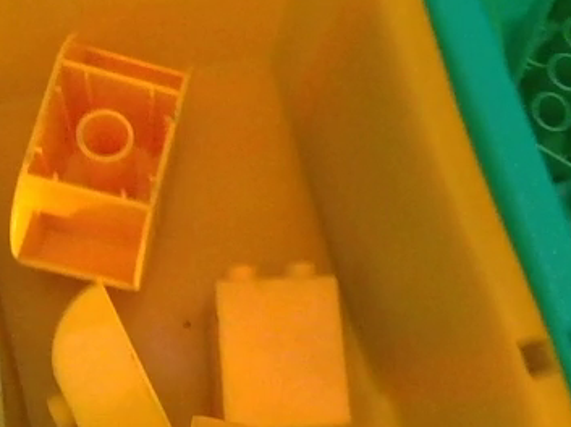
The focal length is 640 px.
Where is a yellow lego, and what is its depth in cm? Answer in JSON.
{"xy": [280, 338], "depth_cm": 15.8}
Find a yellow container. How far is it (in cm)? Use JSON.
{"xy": [324, 152], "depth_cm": 18.2}
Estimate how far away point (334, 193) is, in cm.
18.3
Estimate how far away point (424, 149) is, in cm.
13.2
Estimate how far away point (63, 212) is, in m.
0.153
